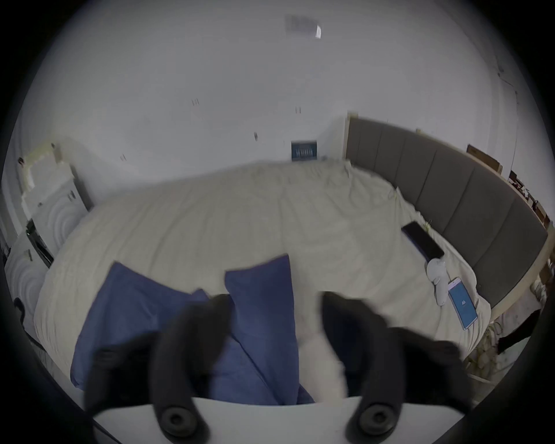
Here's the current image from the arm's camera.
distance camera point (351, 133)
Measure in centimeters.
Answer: 84.7 centimeters
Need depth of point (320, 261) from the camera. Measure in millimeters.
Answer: 386 millimeters
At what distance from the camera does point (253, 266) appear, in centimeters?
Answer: 38.6 centimeters
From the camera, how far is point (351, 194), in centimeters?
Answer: 60.1 centimeters
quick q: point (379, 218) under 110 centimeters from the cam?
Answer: Yep
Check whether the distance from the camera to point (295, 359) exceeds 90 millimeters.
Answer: Yep
